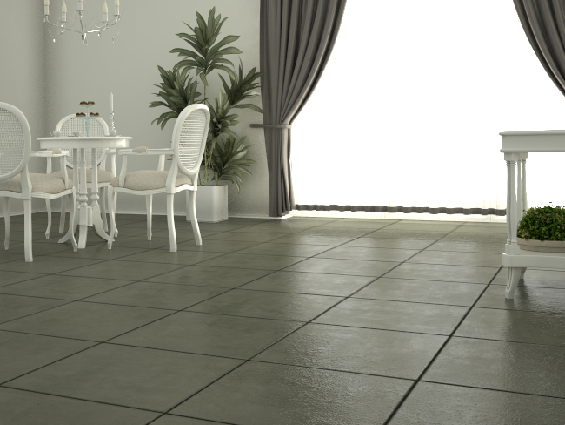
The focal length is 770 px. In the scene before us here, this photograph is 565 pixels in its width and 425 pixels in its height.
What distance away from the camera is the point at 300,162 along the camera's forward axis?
26.4ft

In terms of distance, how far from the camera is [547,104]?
6790mm

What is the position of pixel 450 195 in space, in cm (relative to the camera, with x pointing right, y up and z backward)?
(152, 16, -715)

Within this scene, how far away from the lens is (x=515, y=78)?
689 centimetres

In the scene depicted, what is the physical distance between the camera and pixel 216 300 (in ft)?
12.3

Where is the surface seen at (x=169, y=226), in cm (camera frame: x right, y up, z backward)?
(-81, -10, -549)

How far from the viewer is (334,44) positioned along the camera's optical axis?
7290 millimetres

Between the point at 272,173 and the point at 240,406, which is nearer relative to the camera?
the point at 240,406

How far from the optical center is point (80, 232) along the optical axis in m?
5.75

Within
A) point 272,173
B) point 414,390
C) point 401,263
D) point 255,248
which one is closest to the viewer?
point 414,390

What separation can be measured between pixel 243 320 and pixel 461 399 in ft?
3.99

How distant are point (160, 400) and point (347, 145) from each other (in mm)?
5468

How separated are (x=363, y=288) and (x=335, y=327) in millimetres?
883

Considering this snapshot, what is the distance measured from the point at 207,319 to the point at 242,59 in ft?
16.3

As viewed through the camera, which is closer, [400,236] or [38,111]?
[400,236]

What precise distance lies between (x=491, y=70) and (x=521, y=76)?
0.85 ft

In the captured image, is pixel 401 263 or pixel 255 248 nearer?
pixel 401 263

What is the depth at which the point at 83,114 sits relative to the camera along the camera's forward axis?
5.76 m

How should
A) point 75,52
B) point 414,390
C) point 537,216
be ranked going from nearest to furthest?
point 414,390, point 537,216, point 75,52

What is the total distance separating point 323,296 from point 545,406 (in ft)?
5.46

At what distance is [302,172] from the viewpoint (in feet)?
25.2

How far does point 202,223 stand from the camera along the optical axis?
745 cm

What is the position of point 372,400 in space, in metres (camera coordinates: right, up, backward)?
(0.26, -0.55, -2.34)
